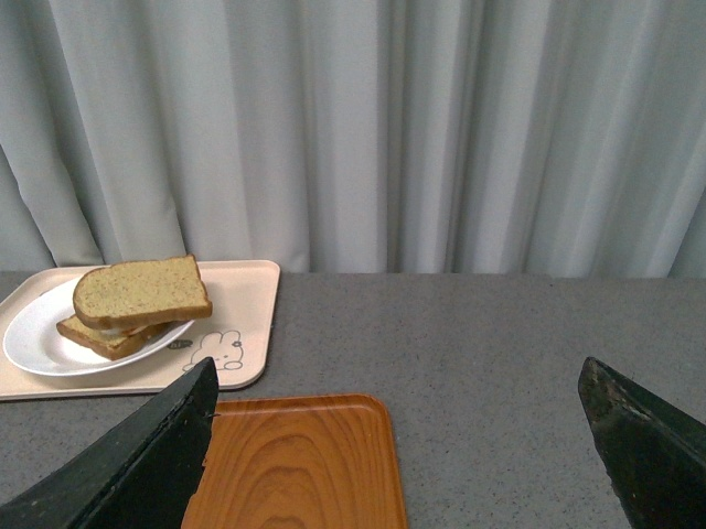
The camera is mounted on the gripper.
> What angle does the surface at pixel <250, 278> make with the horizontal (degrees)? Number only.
5
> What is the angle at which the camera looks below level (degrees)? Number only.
29
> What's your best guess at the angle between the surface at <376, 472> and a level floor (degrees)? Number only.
0
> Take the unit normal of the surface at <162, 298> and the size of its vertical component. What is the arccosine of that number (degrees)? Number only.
12
